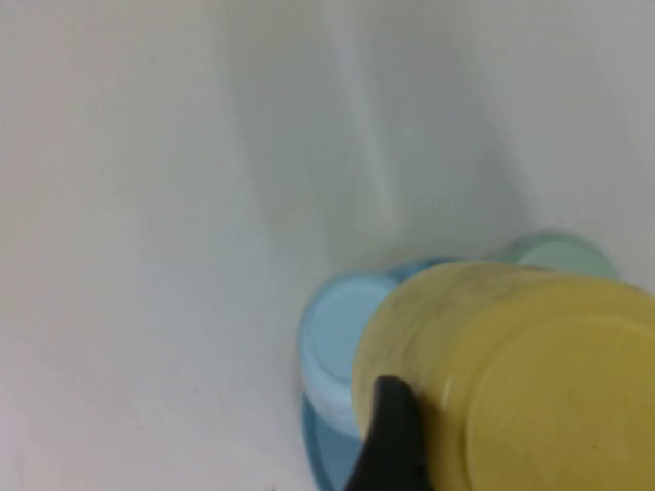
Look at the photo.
[INFO] the spot at (x=492, y=170) depth value: 43 cm
[INFO] the spot at (x=205, y=123) z distance from camera: 45 cm
[INFO] the spot at (x=438, y=255) camera range: 42 cm
[INFO] which farther the spot at (x=331, y=329) or the spot at (x=181, y=384): The spot at (x=181, y=384)
[INFO] est. distance the spot at (x=181, y=384) to the spot at (x=438, y=255): 19 cm
[INFO] dist the spot at (x=544, y=130) to the spot at (x=492, y=170): 5 cm
